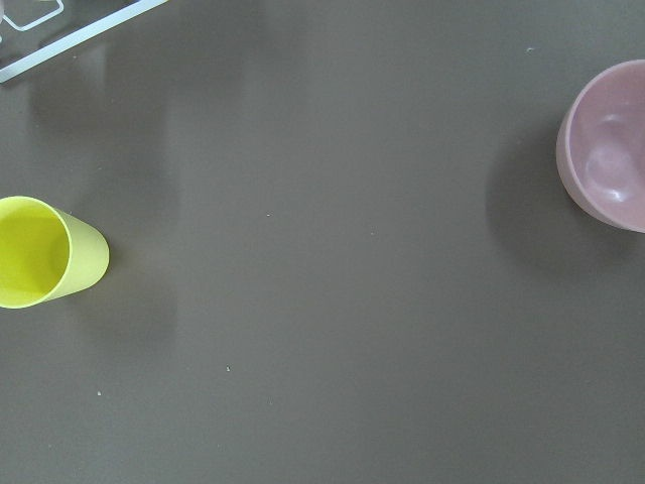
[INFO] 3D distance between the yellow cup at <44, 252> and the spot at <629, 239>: 49 cm
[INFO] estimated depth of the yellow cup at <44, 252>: 38 cm
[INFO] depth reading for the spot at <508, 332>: 39 cm
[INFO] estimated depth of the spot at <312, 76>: 41 cm
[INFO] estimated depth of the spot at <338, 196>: 40 cm
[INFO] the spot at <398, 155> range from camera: 40 cm
